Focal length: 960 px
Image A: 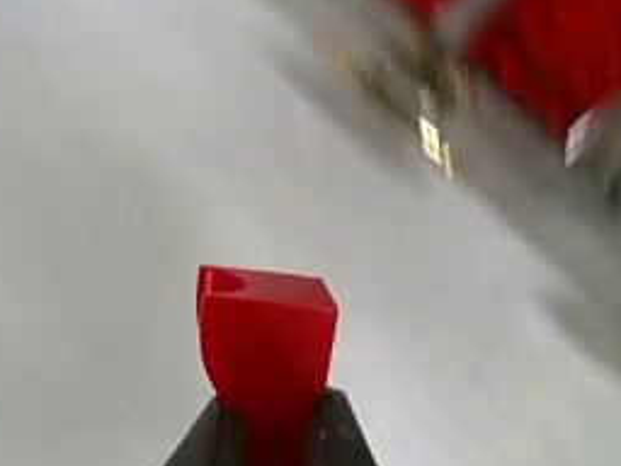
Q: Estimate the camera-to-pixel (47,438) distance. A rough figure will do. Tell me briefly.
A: I'd estimate 24 centimeters.
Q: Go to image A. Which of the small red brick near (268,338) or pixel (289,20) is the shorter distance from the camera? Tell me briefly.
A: The small red brick near (268,338) is nearer.
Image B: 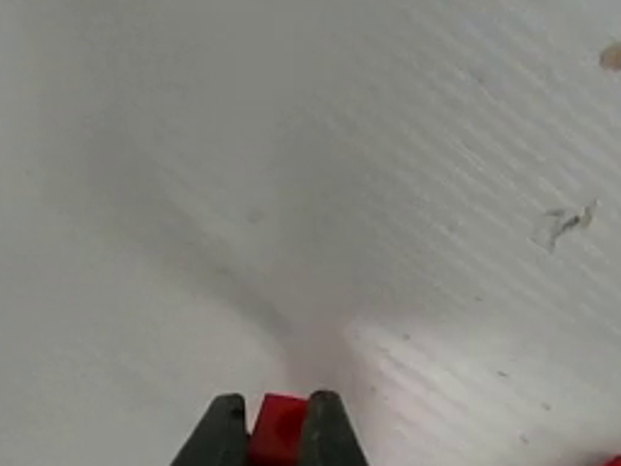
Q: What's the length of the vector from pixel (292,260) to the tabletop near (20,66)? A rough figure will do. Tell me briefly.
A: The distance is about 5 centimeters.
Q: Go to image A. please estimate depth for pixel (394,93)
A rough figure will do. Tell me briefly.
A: It's about 19 centimeters away.
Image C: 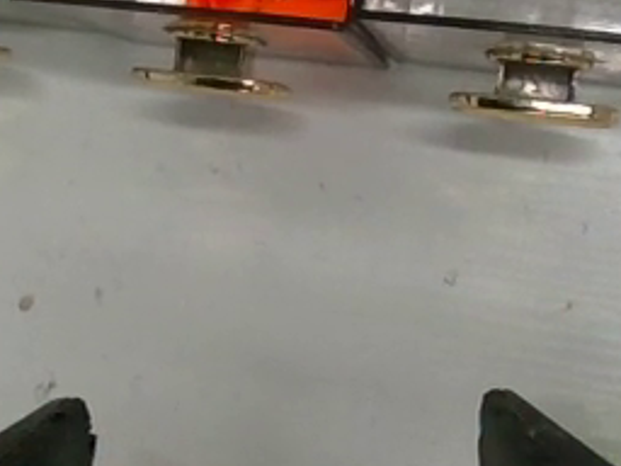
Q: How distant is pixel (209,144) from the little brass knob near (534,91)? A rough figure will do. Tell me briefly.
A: Roughly 10 centimeters in a straight line.
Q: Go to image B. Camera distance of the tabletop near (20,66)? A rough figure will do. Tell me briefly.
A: I'd estimate 16 centimeters.
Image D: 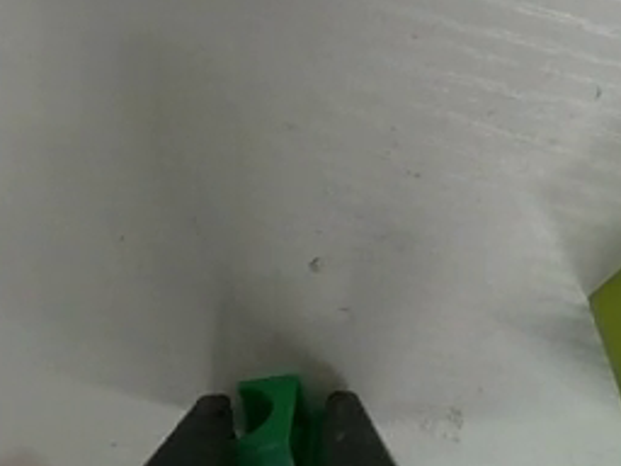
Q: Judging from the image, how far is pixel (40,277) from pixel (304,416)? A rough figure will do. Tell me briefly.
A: 5 centimeters
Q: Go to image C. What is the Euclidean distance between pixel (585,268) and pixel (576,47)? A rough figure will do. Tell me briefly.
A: Estimated: 8 centimeters.
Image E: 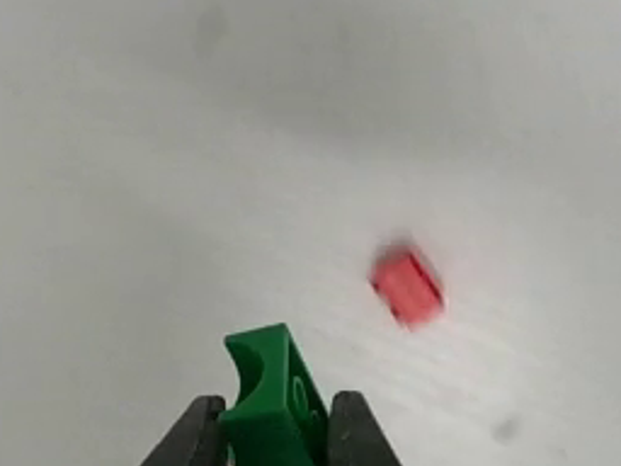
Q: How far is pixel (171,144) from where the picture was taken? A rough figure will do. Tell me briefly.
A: Around 22 centimeters.
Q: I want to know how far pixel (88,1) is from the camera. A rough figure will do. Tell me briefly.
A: Approximately 22 centimeters.
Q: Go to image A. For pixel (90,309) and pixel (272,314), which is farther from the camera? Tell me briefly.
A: Pixel (90,309) is further.
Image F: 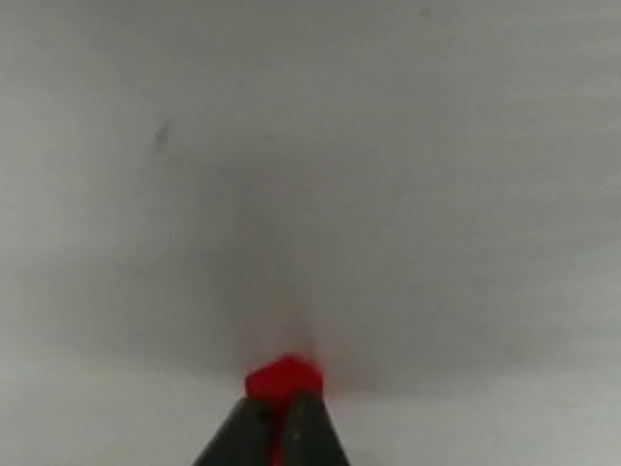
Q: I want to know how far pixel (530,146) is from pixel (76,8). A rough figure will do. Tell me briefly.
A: The distance is about 6 centimeters.
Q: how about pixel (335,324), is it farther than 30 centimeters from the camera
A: no
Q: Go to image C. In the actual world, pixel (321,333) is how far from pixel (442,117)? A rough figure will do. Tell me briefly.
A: My estimate is 7 centimeters.
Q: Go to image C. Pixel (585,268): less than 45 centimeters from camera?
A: yes
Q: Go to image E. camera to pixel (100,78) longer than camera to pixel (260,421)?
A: yes
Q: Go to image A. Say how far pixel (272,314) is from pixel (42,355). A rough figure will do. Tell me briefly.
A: They're about 13 centimeters apart.
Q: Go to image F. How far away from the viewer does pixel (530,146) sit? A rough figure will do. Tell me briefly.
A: The camera is 13 centimeters from pixel (530,146).
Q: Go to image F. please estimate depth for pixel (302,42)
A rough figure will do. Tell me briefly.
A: It's roughly 13 centimeters from the lens.
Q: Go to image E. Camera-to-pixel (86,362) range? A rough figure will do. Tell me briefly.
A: About 25 centimeters.
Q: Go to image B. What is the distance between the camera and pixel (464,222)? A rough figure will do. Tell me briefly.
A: About 16 centimeters from the camera.
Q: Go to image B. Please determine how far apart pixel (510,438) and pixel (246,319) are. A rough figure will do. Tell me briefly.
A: Close to 5 centimeters.
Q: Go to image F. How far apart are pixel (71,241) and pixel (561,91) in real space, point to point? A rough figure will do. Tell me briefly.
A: 8 centimeters or so.
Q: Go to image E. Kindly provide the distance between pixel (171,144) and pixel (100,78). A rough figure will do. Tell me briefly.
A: Approximately 2 centimeters.
